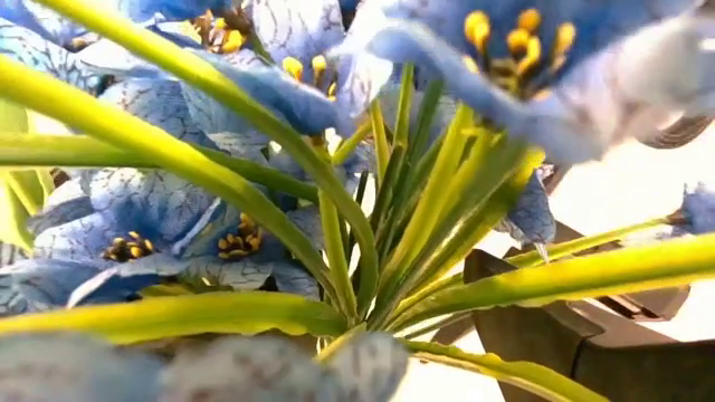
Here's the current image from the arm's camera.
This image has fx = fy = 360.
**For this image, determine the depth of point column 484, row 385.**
29.3cm

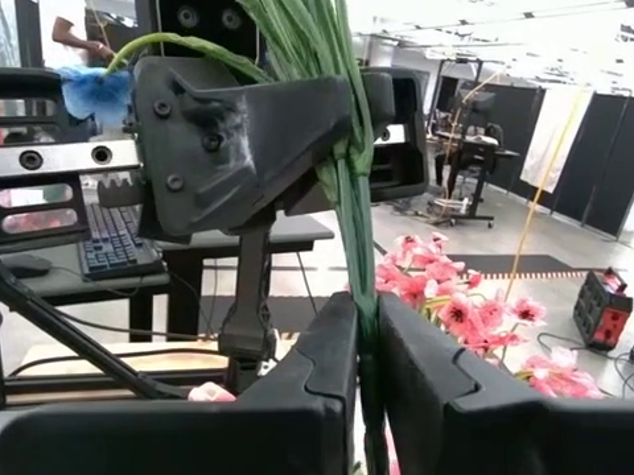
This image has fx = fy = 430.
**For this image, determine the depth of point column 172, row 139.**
14.1cm

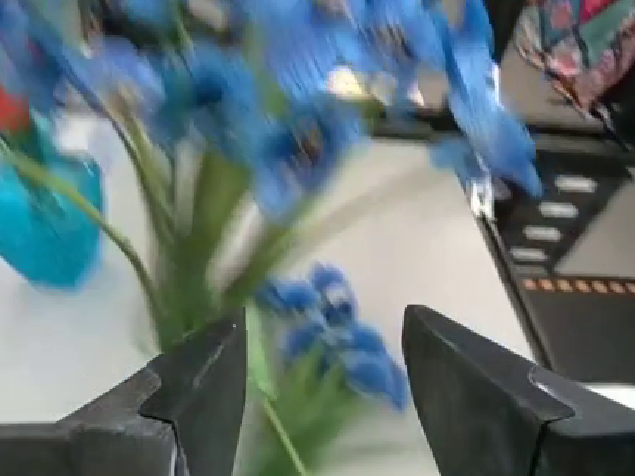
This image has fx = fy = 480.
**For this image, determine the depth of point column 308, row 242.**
42.7cm

